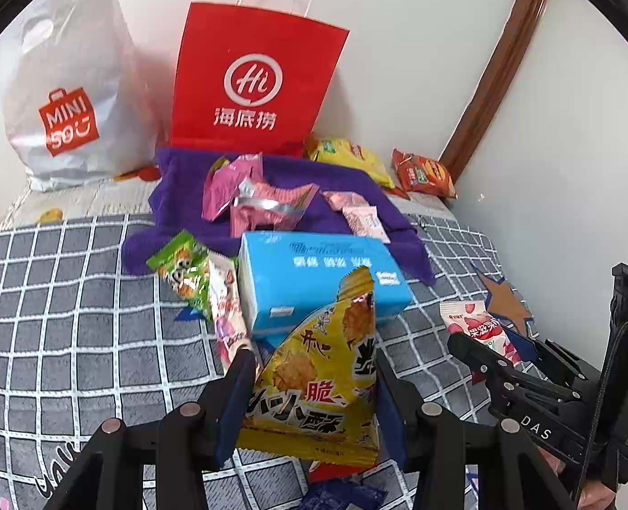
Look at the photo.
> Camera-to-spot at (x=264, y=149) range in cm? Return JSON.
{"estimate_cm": 42.9}
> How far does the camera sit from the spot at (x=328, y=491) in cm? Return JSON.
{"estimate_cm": 14.4}
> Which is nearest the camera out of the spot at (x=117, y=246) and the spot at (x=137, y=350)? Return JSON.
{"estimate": "spot at (x=137, y=350)"}
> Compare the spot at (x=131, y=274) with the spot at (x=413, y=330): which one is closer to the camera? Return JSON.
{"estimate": "spot at (x=131, y=274)"}
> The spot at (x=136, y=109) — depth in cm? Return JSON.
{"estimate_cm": 29.4}
